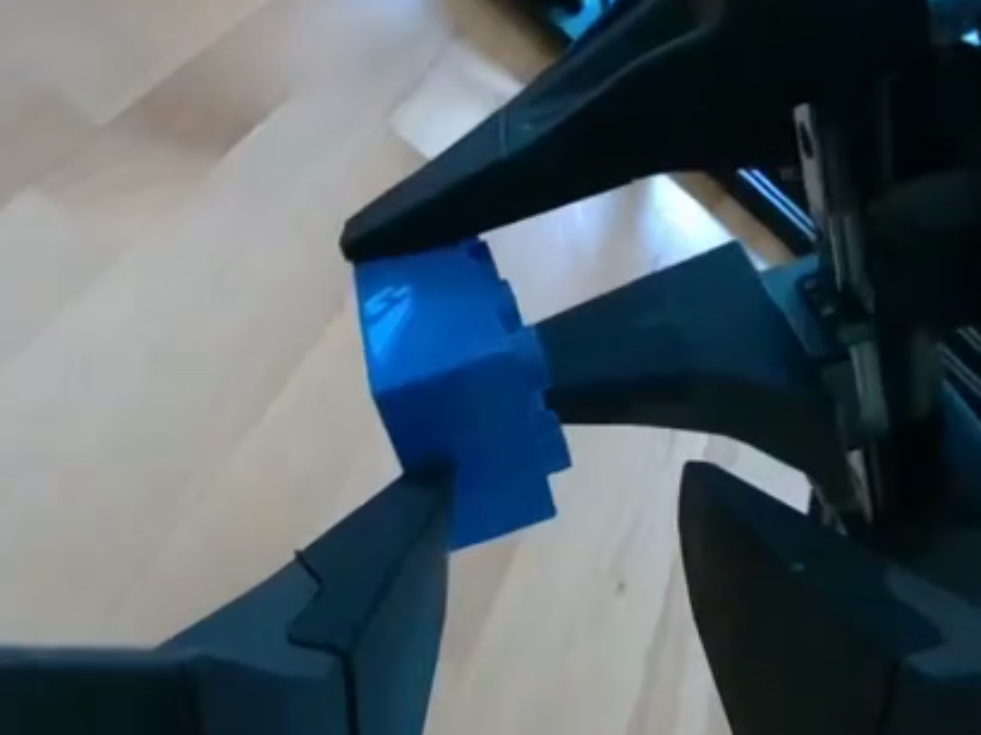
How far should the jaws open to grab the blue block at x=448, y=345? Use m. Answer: About 0.025 m across.
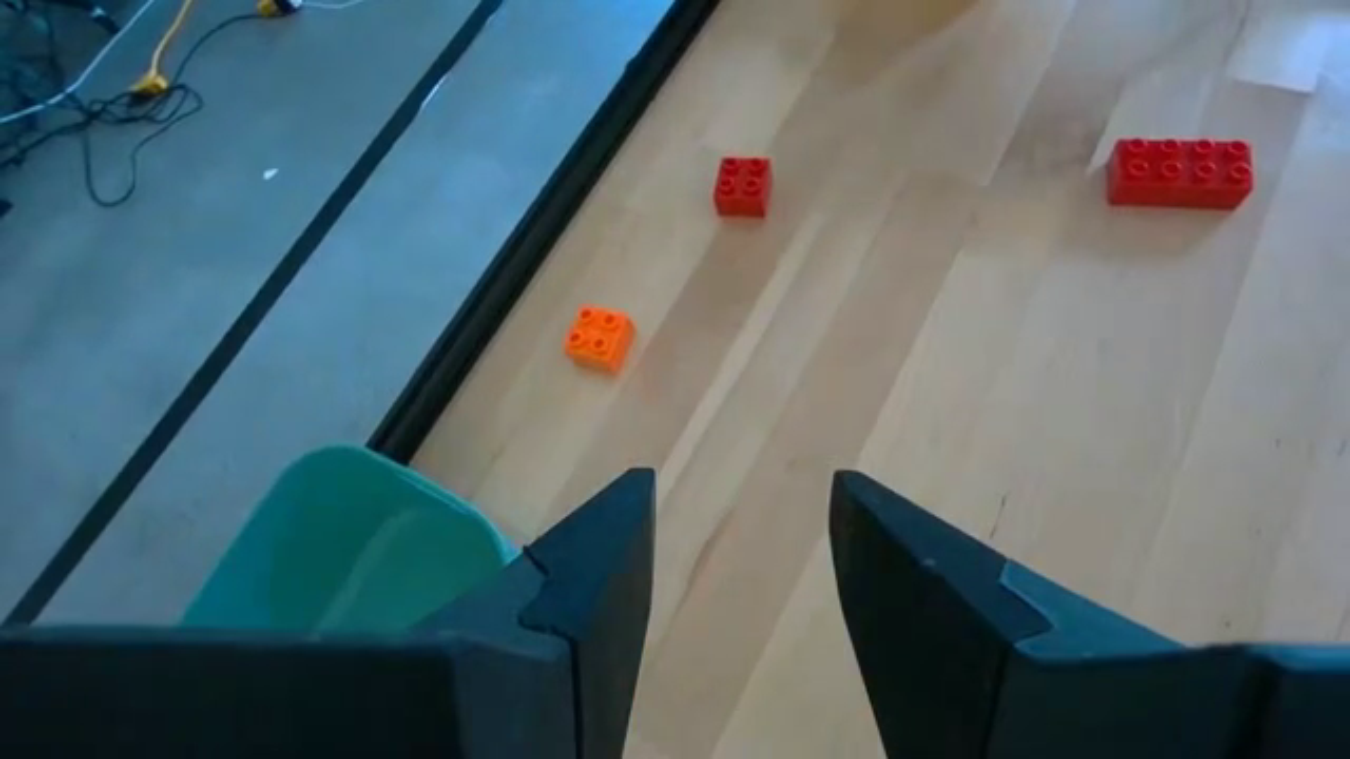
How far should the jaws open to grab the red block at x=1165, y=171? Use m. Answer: About 0.038 m across.
